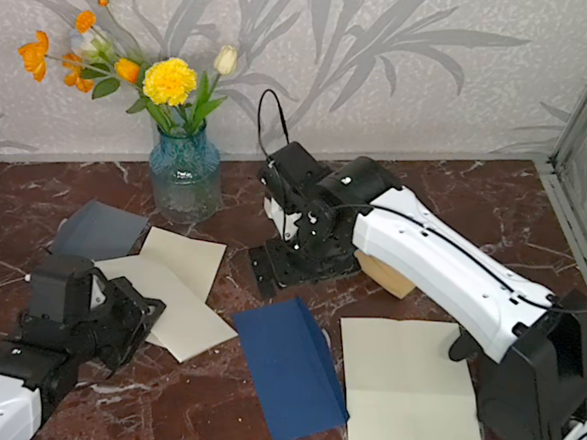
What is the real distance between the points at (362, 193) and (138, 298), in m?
0.305
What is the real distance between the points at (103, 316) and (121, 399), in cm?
24.5
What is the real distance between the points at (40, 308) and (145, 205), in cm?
52.6
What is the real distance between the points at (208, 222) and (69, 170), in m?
0.302
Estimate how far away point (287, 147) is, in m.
0.705
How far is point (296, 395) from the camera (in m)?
0.926
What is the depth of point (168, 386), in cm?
93.3
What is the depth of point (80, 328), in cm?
70.0
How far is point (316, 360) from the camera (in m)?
0.963
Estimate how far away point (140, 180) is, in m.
1.200
